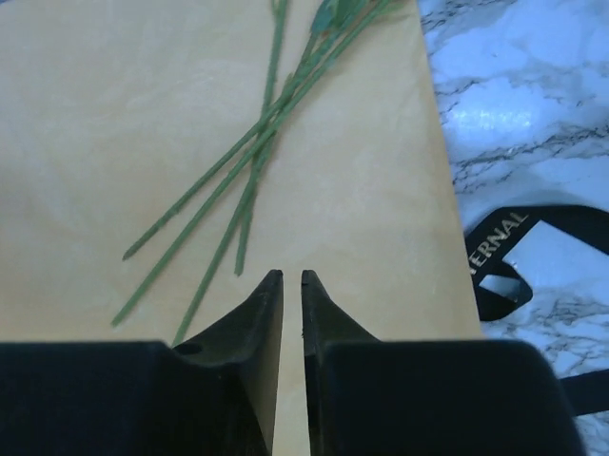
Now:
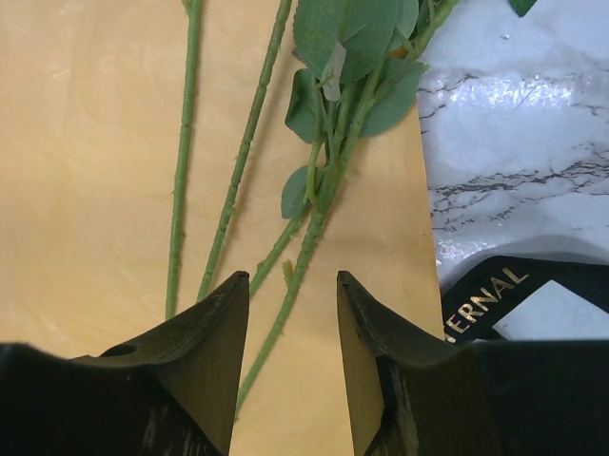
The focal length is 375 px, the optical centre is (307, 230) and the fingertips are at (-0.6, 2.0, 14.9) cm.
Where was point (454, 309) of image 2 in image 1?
[475, 247]
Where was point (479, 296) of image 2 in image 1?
[493, 235]
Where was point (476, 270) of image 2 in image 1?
[489, 217]
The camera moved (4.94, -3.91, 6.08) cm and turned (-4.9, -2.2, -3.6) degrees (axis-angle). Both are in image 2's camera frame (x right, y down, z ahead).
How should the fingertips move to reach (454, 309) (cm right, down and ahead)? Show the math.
Match in image 1: (475, 247)
Lens distortion: small
Corrected for the turn = (475, 247) rotated by (4.9, 2.2, 3.6) degrees = (492, 226)
Shift in y = 226 - 309 = -83 px
Pixels from centre = 226 - 230 = -4 px
Depth = (focal length * move down - pixels from centre * move ahead) / shift = (375 * (-3.91) - (-4) * 6.08) / (-83) = (-1466.25 - (-24.32)) / (-83) = -1441.93 / (-83) = 17.4 cm
Right of the camera = (x - centre x) * depth / focal length = (454 - 307) * 17.4 / 375 = 6.8 cm
Down from the camera = (y - centre y) * depth / focal length = (309 - 230) * 17.4 / 375 = 3.7 cm
From the fingertips = (right, down, depth) - fingertips = (6.8, 3.7, 17.4) - (-0.6, 2.0, 14.9) = (7.4, 1.7, 2.5) cm
Between the fingers? no
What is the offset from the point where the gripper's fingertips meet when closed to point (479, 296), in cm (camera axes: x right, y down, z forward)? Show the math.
Match in image 1: (493, 235)
Lens distortion: small
Corrected for the turn = (493, 235) rotated by (4.9, 2.2, 3.6) degrees = (512, 215)
Shift in y = 215 - 296 = -81 px
Pixels from centre = 215 - 230 = -15 px
Depth = (focal length * move down - pixels from centre * move ahead) / shift = (375 * (-3.91) - (-15) * 6.08) / (-81) = (-1466.25 - (-91.2)) / (-81) = -1375.05 / (-81) = 17.0 cm
Right of the camera = (x - centre x) * depth / focal length = (479 - 307) * 17.0 / 375 = 7.8 cm
Down from the camera = (y - centre y) * depth / focal length = (296 - 230) * 17.0 / 375 = 3.0 cm
From the fingertips = (right, down, depth) - fingertips = (7.8, 3.0, 17.0) - (-0.6, 2.0, 14.9) = (8.4, 1.0, 2.1) cm
Between the fingers? no
